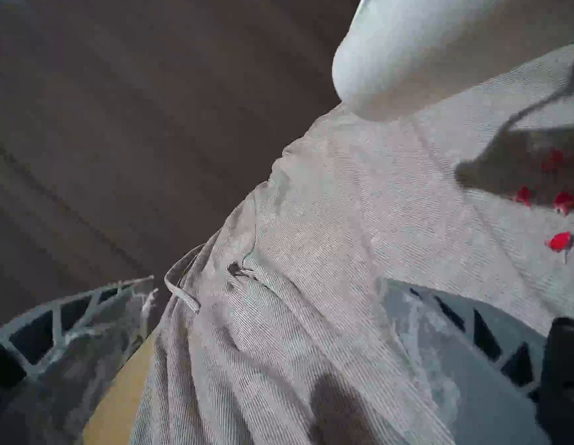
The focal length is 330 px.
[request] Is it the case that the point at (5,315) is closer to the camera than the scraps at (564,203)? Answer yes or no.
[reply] No.
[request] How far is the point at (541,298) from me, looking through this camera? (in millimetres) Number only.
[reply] 95
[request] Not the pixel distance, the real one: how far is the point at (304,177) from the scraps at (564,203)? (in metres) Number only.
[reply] 0.282
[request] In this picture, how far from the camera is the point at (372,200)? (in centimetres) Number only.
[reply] 22.4
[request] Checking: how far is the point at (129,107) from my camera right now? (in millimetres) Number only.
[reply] 1004
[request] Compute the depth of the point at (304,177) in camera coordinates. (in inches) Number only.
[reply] 14.7
